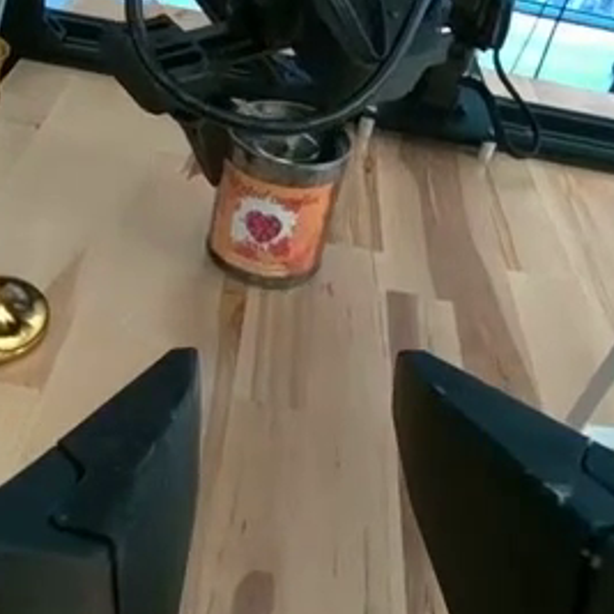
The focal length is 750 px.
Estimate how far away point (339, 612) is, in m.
0.311
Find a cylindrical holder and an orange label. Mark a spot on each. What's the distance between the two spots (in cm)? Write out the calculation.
Cylindrical holder: at (284, 169), depth ~ 41.2 cm
Orange label: at (267, 226), depth ~ 43.7 cm
Gap in the image plane ~ 3.2 cm
Depth gap = 43.7 - 41.2 = 2.5 cm
Total distance = sqrt(gap in the image plane**2 + depth gap**2) = sqrt(3.2**2 + 2.5**2) = 4.1 cm
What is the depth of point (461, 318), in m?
0.473
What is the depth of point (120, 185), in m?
0.528
